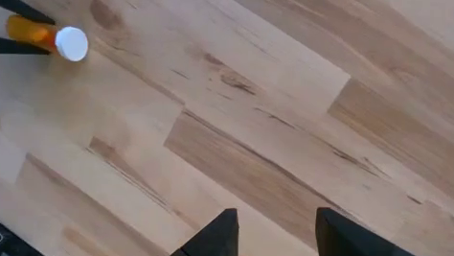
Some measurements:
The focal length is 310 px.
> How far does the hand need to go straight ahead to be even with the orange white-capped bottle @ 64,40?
~17.6 centimetres.
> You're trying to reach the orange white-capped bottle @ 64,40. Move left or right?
Left.
